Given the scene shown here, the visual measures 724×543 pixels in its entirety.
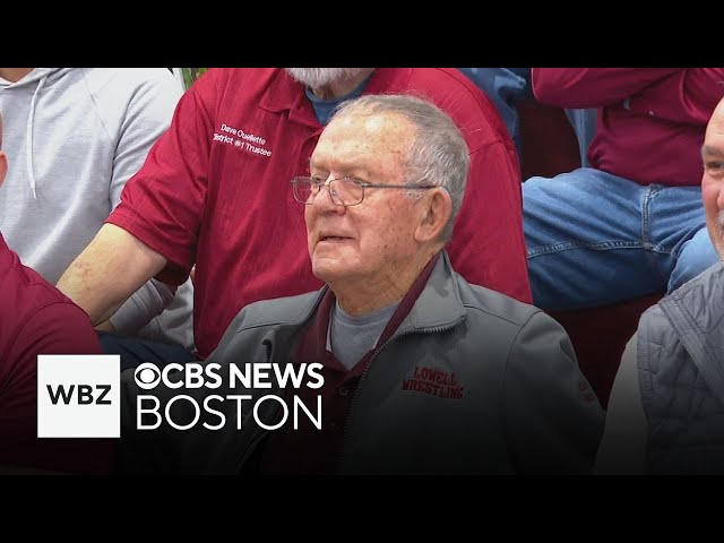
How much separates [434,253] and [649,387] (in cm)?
58

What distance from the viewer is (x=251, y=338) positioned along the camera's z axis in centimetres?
321

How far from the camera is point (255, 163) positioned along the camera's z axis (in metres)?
3.31

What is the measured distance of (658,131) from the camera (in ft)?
10.9

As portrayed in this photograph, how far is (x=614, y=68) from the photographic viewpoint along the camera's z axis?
336 centimetres

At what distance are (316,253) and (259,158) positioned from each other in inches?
14.6

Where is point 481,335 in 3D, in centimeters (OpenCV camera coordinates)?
(27, 15, 302)

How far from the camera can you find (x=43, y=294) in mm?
3172

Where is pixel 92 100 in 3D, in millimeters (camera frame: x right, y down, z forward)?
(-701, -445, 3406)

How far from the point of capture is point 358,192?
9.91 ft

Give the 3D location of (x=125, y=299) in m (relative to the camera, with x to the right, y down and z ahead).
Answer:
(-0.60, 0.07, 3.33)

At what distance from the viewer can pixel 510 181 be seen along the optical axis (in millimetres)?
3260

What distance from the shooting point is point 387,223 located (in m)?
3.03

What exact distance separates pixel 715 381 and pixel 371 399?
80 cm

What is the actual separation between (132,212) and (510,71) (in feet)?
3.45

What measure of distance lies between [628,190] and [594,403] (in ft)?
2.03

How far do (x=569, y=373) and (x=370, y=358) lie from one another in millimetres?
462

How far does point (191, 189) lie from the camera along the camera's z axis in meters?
3.32
